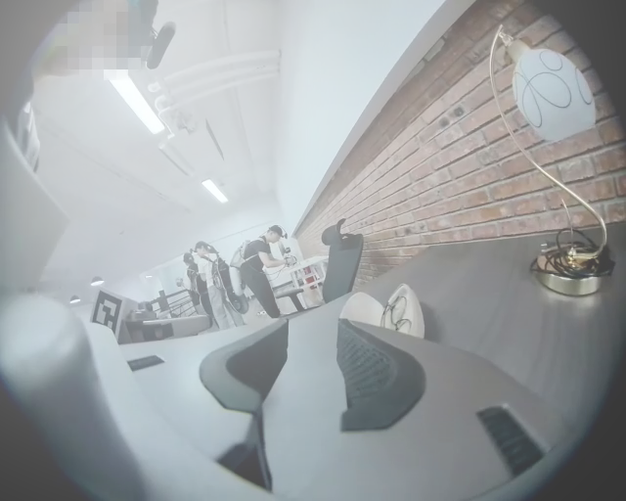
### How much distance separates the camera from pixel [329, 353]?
0.24 m

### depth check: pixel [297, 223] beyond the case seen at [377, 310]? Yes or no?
yes

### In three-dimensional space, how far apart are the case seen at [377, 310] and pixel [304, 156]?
1.50 m

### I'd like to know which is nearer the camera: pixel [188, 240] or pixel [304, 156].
pixel [304, 156]

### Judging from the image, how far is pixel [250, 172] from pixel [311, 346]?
4.06 m

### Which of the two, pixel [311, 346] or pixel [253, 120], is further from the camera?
pixel [253, 120]

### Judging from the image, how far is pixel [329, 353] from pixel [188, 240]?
5.54 m

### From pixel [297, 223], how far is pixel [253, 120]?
2.01 m

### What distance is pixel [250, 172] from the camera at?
3.37 m

